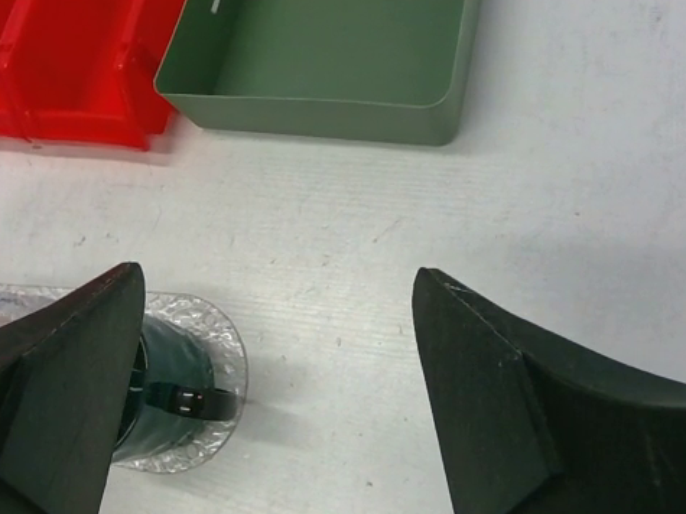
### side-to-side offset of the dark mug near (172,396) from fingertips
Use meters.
Probably 0.058 meters left.

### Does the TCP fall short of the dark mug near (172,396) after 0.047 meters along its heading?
no

